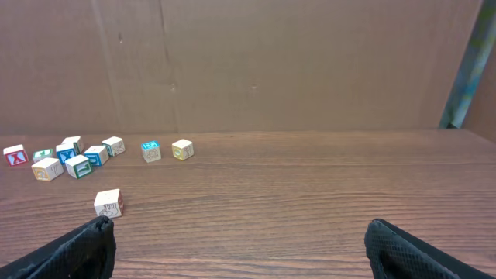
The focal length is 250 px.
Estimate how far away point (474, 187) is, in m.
0.414
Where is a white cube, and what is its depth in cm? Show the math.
Pixel: (97, 154)
Edges: (90, 162), (104, 147)
Size in pixels = sqrt((104 - 90)^2 + (162 - 147)^2) = 21 px
Actual size: about 3.8 cm
Depth = focal length * actual size / size in pixels = 250 * 3.8 / 21 = 45.2 cm
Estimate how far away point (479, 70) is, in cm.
57.6
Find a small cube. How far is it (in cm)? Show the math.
Pixel: (80, 169)
Edges: (74, 158), (83, 176)
Size in pixels = sqrt((83 - 74)^2 + (176 - 158)^2) = 20 px
Actual size: about 3.6 cm
Depth = focal length * actual size / size in pixels = 250 * 3.6 / 20 = 45.0 cm
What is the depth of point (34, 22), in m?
0.542
